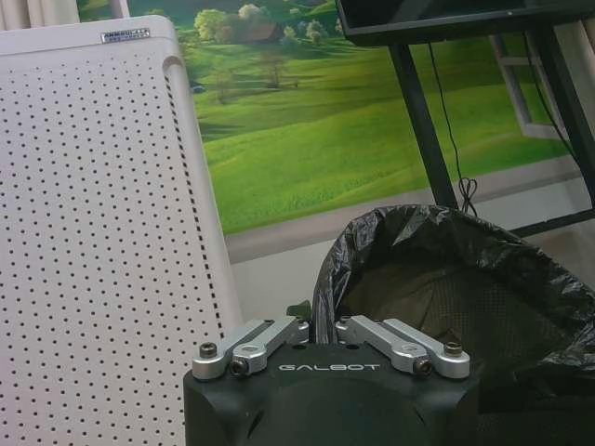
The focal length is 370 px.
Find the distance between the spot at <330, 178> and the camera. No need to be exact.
43 in or so.
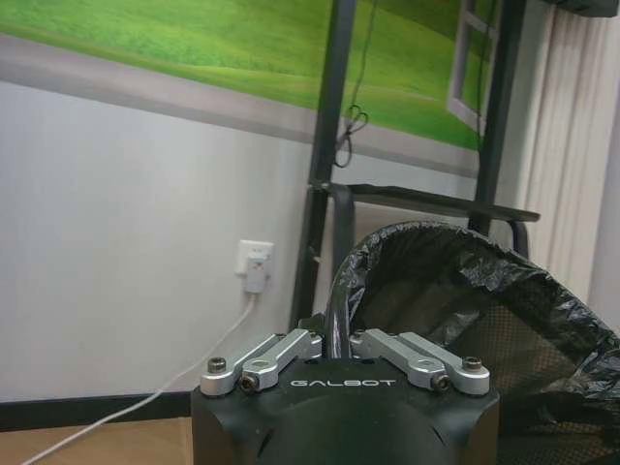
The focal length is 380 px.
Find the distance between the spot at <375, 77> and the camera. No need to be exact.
40 in or so.
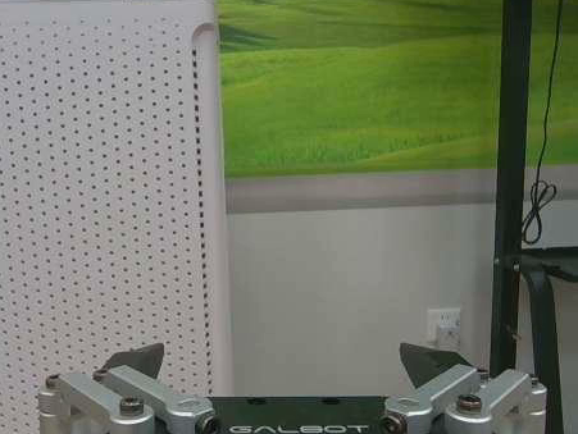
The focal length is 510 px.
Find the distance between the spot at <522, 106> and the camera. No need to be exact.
42 in or so.
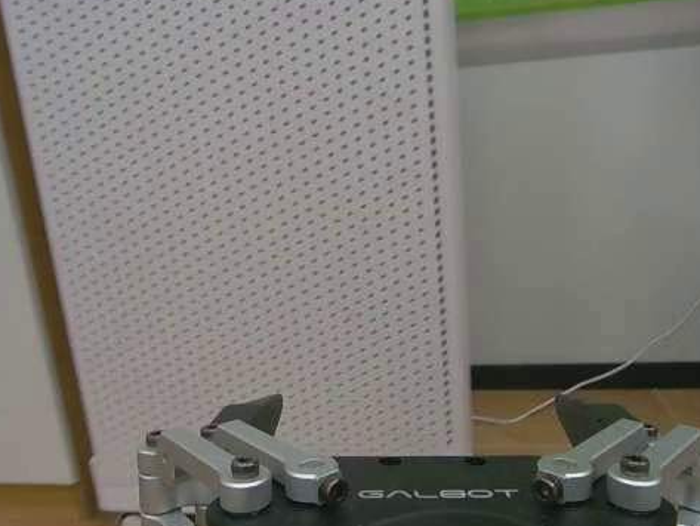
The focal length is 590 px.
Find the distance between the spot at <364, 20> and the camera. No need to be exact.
26 in or so.
